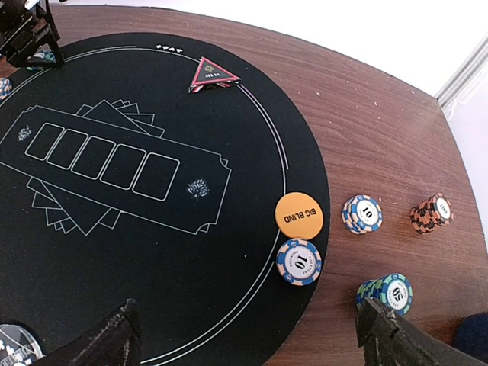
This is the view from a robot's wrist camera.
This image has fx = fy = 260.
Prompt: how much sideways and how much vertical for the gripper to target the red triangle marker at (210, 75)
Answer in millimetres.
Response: Left by 48 mm, then up by 86 mm.

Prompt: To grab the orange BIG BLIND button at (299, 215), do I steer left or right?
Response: Right.

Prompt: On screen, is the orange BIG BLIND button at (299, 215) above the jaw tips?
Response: Yes.

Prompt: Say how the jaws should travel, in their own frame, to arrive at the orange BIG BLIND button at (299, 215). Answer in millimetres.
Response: Right by 46 mm, then down by 39 mm, then forward by 144 mm.

